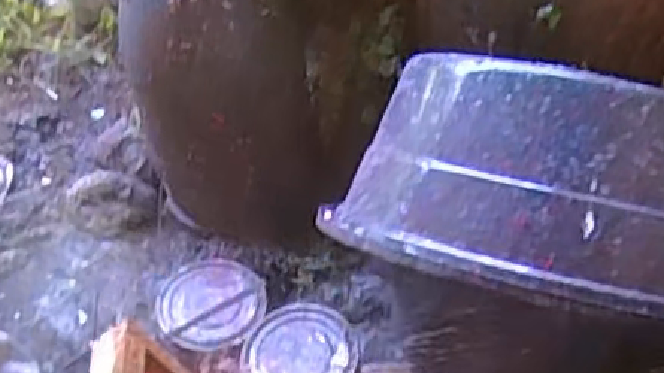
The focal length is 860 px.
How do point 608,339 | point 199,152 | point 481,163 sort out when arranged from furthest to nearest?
point 199,152
point 608,339
point 481,163

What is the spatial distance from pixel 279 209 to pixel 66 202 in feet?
1.610

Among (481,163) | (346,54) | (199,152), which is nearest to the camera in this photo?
(481,163)

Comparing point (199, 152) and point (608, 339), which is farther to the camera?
point (199, 152)

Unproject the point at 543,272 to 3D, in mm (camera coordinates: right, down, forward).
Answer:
(222, 91, 939)

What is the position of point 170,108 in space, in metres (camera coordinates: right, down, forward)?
(-0.282, -0.137, 1.484)

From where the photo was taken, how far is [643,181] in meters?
0.972

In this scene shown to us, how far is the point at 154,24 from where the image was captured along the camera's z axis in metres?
1.429

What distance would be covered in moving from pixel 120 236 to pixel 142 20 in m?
0.495

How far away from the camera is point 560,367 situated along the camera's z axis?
3.733 ft

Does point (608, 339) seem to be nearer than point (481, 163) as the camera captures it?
No

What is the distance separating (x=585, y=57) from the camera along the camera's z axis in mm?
1345

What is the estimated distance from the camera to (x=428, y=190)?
1.022 m

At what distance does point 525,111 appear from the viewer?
992 mm

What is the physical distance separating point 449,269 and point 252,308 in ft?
1.596

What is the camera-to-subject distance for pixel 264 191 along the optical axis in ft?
5.366

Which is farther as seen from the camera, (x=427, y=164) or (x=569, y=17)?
(x=569, y=17)

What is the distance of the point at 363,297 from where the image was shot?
5.159 feet

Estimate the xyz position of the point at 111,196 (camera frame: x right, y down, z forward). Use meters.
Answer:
(-0.464, 0.020, 1.772)

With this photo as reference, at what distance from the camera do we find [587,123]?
3.185ft

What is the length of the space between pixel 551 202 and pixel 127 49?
87.7cm

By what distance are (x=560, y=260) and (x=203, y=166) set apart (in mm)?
799

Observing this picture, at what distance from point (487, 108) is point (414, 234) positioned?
0.550 ft
